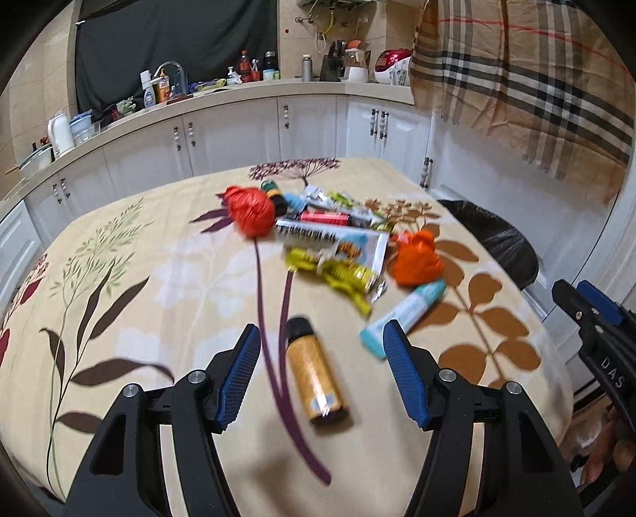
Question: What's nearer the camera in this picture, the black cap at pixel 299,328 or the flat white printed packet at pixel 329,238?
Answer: It's the black cap.

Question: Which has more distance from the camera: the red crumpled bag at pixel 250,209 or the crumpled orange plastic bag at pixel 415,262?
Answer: The red crumpled bag is further away.

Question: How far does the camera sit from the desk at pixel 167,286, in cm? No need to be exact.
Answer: Somewhere near 20 centimeters.

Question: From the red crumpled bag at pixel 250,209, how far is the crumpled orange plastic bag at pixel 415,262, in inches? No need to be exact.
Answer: The distance is about 6 inches.

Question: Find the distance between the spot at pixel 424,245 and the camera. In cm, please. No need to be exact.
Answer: It's roughly 19 centimeters from the lens.

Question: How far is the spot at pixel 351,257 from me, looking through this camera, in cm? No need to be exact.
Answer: Depth: 21 centimeters.

